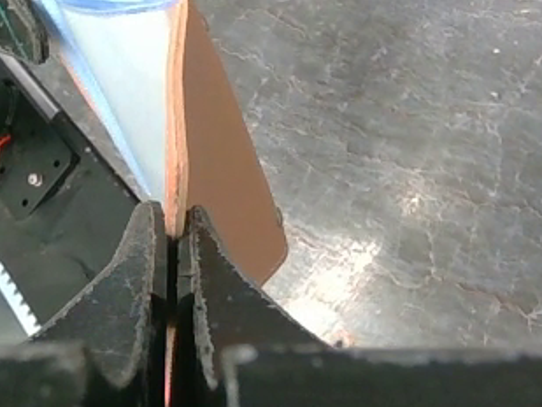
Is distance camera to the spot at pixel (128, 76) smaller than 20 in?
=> yes
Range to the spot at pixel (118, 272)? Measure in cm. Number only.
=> 10.4
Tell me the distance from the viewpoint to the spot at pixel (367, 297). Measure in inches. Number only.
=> 16.1
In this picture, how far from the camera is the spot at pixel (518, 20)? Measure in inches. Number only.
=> 15.9
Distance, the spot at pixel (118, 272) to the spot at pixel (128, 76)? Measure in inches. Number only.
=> 4.1
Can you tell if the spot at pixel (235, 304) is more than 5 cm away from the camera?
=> yes
